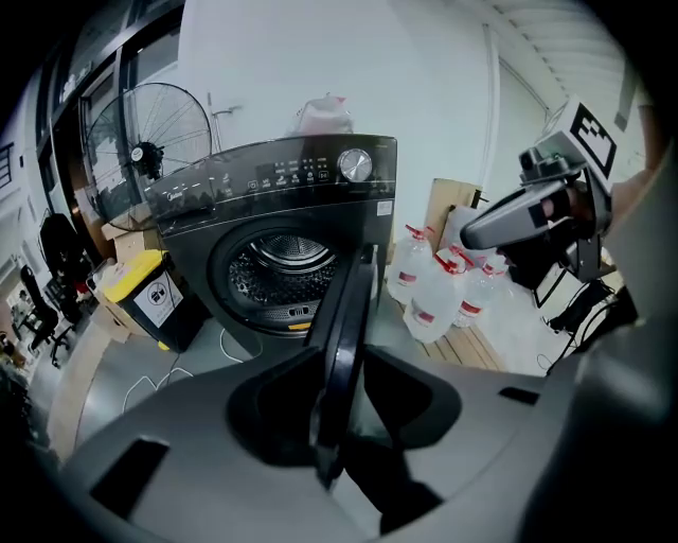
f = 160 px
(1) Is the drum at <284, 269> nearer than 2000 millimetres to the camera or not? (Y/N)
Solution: Y
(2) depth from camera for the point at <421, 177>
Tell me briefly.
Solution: It's about 1022 millimetres away.
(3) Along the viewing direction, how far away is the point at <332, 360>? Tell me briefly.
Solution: 101 millimetres from the camera.
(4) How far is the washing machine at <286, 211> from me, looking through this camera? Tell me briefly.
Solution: About 308 millimetres from the camera.
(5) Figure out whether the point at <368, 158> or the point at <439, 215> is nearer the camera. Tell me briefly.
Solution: I'd say the point at <368, 158>.
